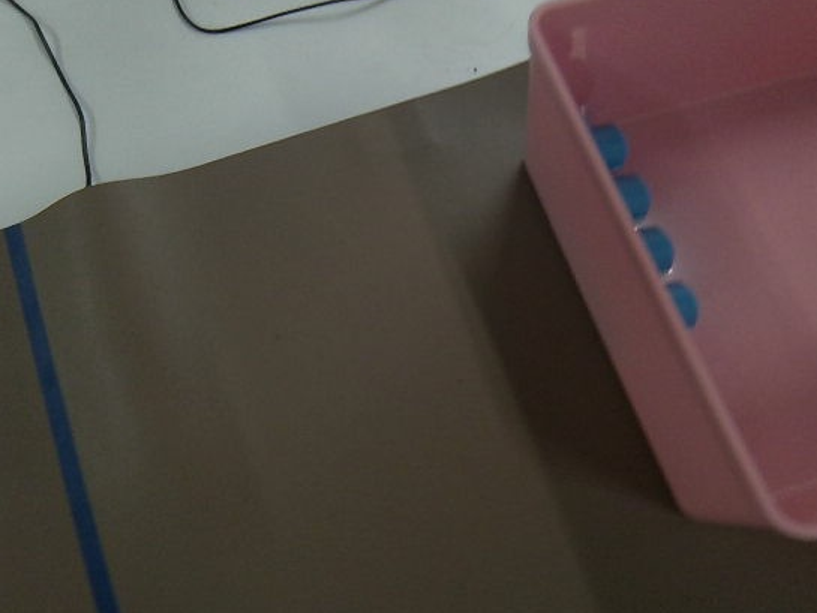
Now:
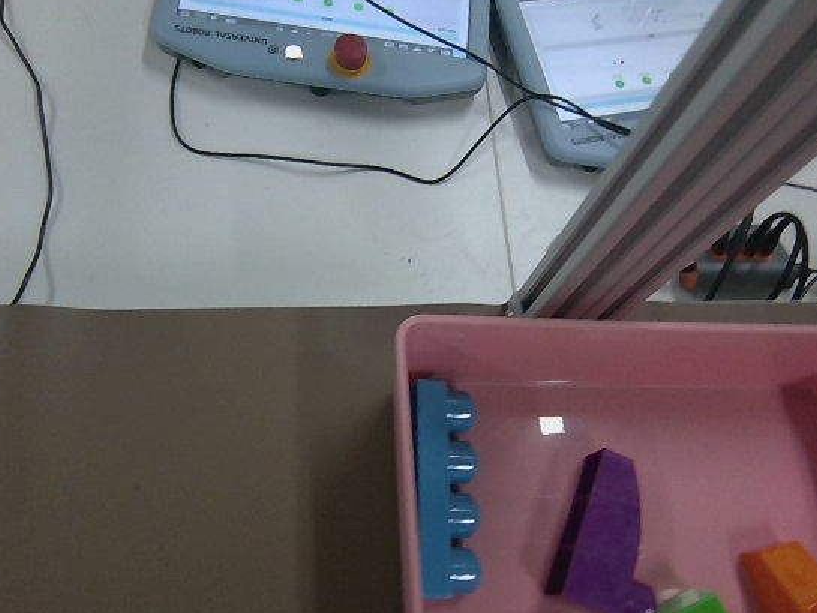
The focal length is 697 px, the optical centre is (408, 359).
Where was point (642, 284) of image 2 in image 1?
out of view
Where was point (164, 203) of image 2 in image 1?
[198, 92]
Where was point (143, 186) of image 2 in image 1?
[171, 83]
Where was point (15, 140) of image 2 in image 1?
[27, 79]
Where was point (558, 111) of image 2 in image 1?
out of view
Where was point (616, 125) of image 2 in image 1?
out of view
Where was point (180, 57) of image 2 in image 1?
out of view
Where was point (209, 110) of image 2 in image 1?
out of view
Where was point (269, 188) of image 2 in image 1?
[301, 43]
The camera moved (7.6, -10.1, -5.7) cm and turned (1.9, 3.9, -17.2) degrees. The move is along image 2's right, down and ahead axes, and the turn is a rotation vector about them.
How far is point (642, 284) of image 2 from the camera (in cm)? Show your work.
Same point in image 1: out of view, so can't triangulate
Depth by eye ≈ 39.9 cm
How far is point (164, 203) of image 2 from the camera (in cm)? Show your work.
Same point in image 1: (198, 92)
Lens distortion: small
Without the rotation = (198, 92) rotated by (-1.9, -3.9, 17.2) degrees = (235, 56)
Shift in y = 56 − 203 = -147 px
Pixels from centre = 56 − 359 = -303 px
Depth = (focal length × move down − pixels from centre × move ahead) / shift = (697 × (-10.1) − (-303) × (-5.7)) / (-147) = (-7039.7 − 1727.1) / (-147) = -8766.8 / (-147) = 59.6 cm
